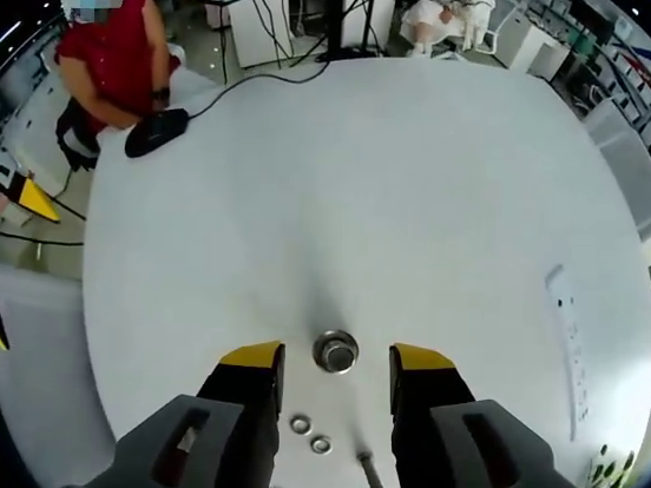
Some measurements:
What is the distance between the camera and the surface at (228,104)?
Around 30.4 cm.

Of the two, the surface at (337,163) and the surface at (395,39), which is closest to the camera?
That would be the surface at (337,163).

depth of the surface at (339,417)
I'd estimate 18.2 cm.

